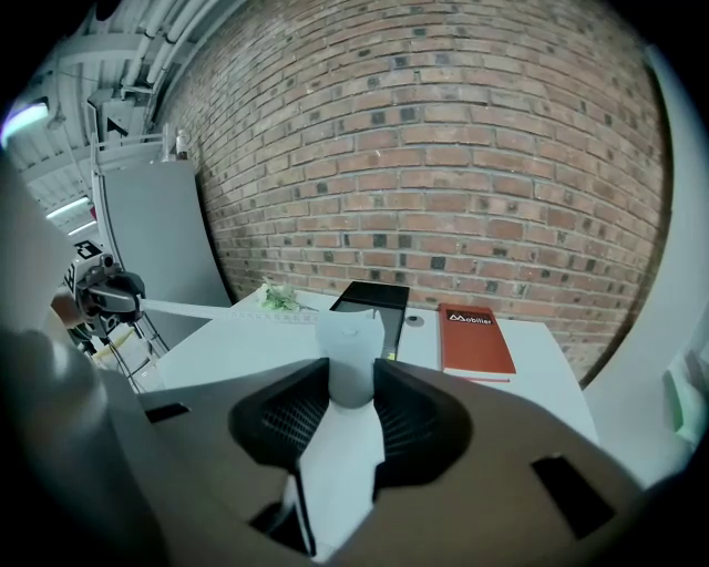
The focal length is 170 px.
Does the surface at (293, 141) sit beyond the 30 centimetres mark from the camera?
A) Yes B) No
A
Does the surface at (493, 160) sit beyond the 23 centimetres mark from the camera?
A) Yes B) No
A
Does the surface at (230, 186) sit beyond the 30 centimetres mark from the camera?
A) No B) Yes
B
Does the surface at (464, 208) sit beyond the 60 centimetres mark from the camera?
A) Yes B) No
B
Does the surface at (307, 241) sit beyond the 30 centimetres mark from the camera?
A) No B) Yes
B
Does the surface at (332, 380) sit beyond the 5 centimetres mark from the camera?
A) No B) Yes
B
